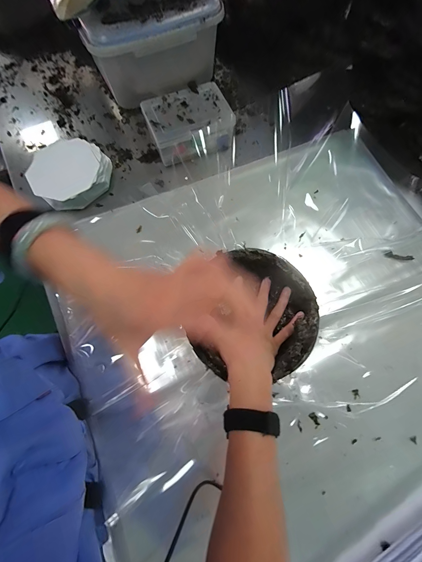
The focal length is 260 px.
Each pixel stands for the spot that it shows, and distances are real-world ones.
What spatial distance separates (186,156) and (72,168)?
241 millimetres

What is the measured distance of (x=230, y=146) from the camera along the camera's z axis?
62.1 cm

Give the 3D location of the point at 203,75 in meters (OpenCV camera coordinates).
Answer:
(-0.021, -0.540, 0.684)

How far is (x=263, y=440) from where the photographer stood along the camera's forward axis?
27.1 centimetres

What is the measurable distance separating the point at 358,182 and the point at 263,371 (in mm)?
476

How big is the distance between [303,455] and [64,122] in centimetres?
86.9

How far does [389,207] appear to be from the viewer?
1.816 feet

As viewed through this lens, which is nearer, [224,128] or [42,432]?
[42,432]

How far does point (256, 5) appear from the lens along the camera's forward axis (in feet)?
2.101

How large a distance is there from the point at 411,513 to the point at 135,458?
428 millimetres

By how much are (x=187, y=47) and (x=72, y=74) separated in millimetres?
351

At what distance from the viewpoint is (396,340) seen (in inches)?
18.23

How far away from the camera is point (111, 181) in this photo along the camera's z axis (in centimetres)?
58.7

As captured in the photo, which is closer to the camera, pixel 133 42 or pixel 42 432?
pixel 42 432

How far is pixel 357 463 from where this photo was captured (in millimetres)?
397

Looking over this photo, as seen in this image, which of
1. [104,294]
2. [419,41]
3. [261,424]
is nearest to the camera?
[104,294]

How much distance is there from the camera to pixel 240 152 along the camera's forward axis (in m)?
0.621

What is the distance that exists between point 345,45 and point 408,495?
0.883 meters

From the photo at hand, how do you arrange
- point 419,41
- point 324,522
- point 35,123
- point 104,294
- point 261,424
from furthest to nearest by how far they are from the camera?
point 35,123
point 419,41
point 324,522
point 261,424
point 104,294

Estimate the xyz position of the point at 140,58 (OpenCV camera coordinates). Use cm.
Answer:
(-14.9, -47.3, 55.4)

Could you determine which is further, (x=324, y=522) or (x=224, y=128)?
(x=224, y=128)

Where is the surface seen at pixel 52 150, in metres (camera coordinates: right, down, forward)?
(-0.347, -0.286, 0.569)

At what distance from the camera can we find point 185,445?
43.9cm
